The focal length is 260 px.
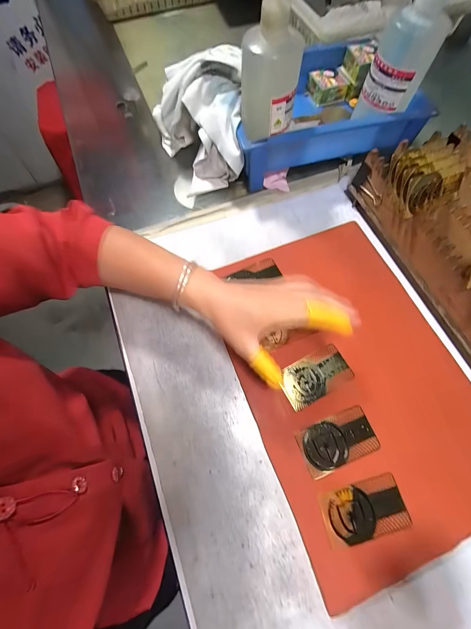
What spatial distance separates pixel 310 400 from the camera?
307 millimetres

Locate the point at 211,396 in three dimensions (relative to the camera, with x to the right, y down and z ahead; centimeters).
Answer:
(-2.9, 9.9, 31.5)

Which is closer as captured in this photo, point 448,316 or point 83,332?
point 448,316

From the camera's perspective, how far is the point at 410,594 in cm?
25.1

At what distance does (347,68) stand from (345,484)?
0.633 metres

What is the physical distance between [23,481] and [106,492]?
6.4cm

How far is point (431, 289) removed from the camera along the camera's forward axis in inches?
13.61

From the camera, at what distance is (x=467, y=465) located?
302mm

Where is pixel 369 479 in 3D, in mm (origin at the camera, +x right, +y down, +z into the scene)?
(144, 177, 279)

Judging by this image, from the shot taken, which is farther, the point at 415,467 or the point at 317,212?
the point at 317,212

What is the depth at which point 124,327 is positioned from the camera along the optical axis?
34.5 cm

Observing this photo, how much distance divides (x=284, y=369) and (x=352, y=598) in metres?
0.217

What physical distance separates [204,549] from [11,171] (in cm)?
193.0

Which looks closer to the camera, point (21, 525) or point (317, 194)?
point (21, 525)

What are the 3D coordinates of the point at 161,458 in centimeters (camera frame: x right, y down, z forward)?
(-8.2, 16.0, 28.8)

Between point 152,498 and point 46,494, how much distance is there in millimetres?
203

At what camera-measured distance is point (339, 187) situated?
0.441m

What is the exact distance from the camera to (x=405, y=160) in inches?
12.46

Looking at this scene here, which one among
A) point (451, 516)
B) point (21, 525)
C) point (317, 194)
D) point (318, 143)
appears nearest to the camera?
point (21, 525)

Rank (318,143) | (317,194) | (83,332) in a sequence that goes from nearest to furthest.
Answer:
(318,143) → (317,194) → (83,332)

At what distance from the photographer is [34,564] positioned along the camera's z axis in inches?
6.13

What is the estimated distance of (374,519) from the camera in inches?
10.49

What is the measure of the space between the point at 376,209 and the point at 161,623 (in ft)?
4.386
